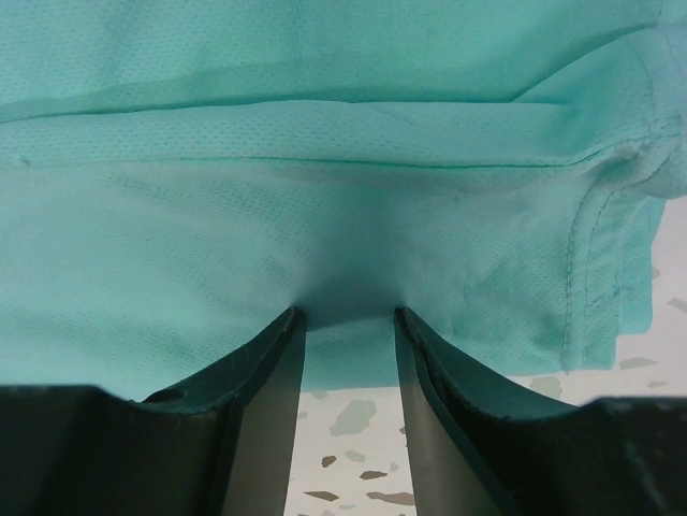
Operator: Give the lateral move that would center the gripper on the teal cloth at <218, 166>. [centimeters] Return JSON. Positive means left.
Robot: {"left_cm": 3.5}
Operator: Measured only along the gripper's pointing direction, how far away from the fingertips is the teal cloth at <218, 166>, in centimeters? Return JSON.
Robot: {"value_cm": 1.2}
